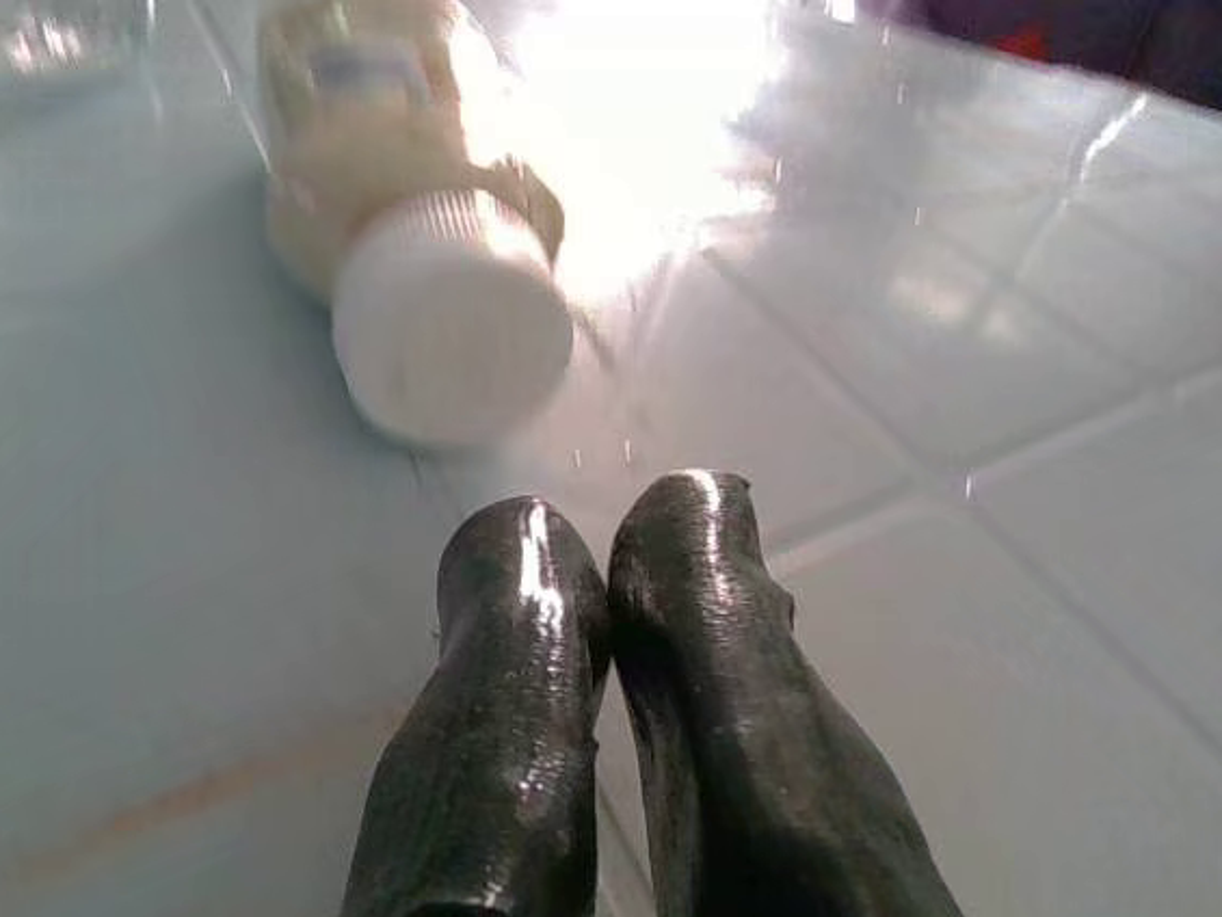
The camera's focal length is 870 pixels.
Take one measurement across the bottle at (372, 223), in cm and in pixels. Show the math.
Physical size ≈ 5.1 cm
Opposite edges: (269, 232), (560, 208)
Size in the image = √((560 − 269)² + (232 − 208)²) = 292 px
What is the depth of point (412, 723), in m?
0.070
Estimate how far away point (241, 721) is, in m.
0.105
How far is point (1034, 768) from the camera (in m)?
0.126
